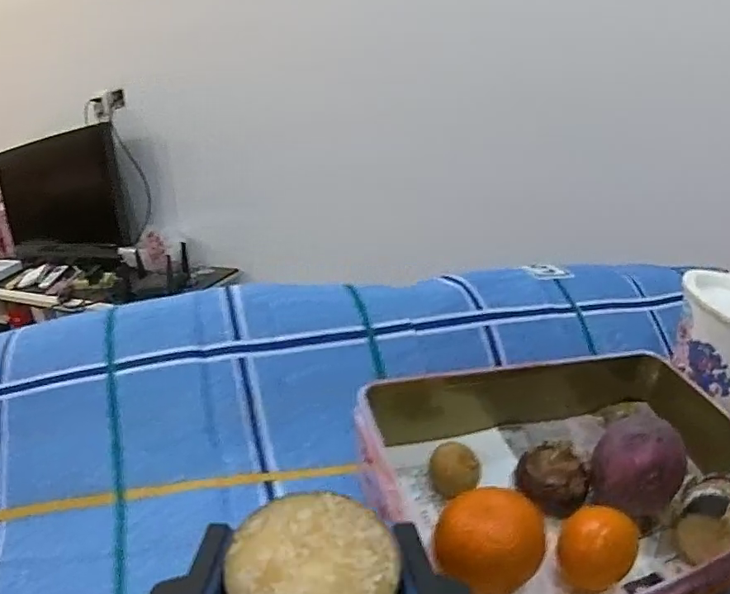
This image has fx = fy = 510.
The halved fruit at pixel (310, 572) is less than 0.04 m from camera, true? no
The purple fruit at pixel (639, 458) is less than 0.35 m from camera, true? yes
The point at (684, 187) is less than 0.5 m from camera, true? no
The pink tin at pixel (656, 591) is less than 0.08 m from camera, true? no
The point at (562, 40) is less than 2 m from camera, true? yes
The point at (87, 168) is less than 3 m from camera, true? yes
